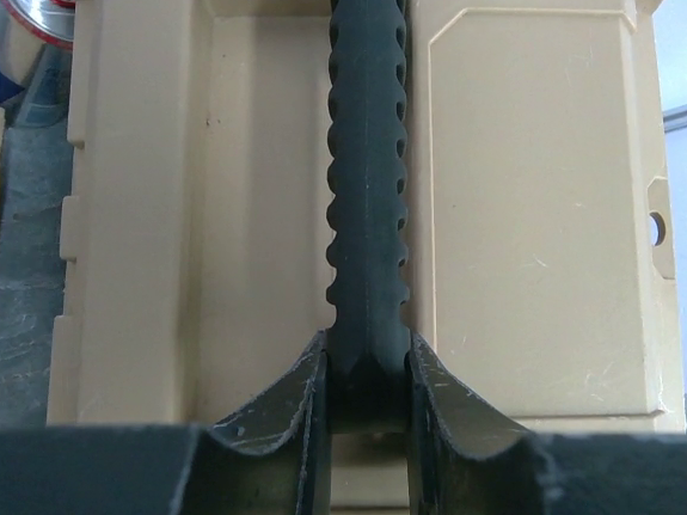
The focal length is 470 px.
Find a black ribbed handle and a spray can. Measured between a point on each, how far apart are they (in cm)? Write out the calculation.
Black ribbed handle: pixel (367, 339), depth ≈ 11.9 cm
Spray can: pixel (30, 24), depth ≈ 22.8 cm
Offset across the image ≈ 21.9 cm
Depth offset = 22.8 - 11.9 = 10.9 cm
Total distance = sqrt(offset across the image^2 + depth offset^2) = sqrt(21.9^2 + 10.9^2) = 24.5 cm
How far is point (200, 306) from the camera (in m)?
0.171
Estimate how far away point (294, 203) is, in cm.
17.8
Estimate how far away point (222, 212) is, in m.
0.178
